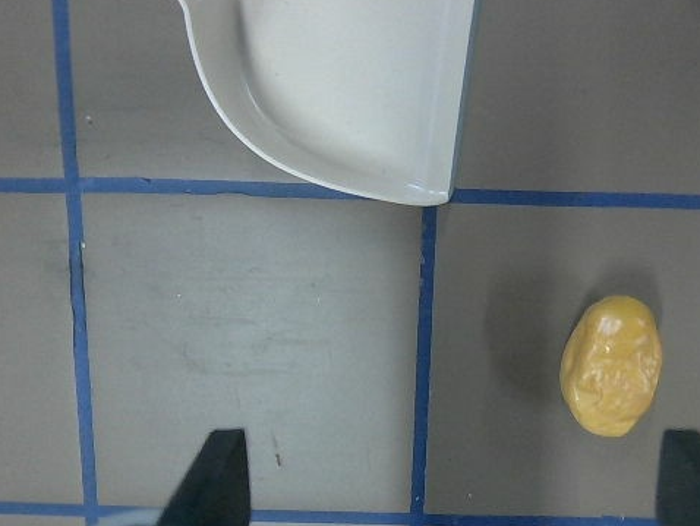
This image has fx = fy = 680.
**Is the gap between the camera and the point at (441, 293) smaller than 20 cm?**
no

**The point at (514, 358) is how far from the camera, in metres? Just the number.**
0.466

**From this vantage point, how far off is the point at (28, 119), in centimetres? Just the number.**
46.7

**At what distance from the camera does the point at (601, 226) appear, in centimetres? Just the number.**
45.7

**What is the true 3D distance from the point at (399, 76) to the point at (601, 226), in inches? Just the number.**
6.7

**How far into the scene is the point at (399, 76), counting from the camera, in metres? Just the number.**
0.457

